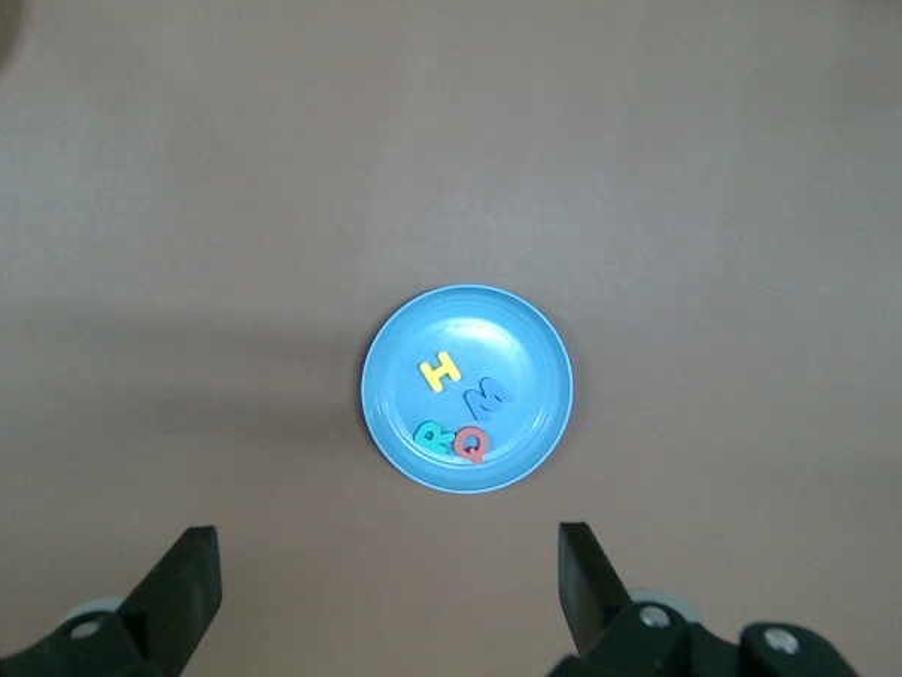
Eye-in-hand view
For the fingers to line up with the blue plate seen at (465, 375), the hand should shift 5 cm right.
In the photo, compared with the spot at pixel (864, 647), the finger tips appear higher.
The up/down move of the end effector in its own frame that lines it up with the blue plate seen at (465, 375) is 4 cm down.
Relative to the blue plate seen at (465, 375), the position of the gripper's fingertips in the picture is lower.
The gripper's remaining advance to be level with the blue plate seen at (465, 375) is 39 cm.
